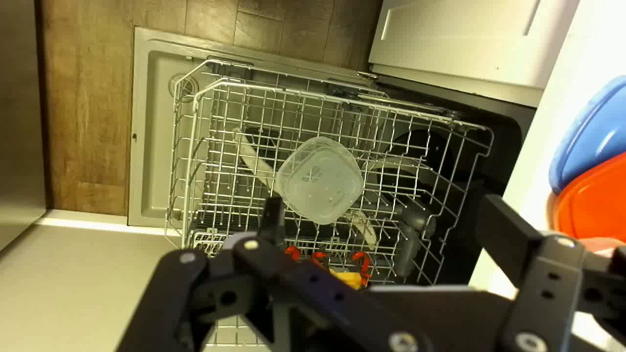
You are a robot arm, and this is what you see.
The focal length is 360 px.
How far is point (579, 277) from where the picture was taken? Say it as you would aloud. nine centimetres
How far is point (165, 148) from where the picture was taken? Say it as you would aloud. one hundred three centimetres
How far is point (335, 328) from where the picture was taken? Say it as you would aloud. eight centimetres
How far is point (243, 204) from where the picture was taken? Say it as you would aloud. eighty-four centimetres
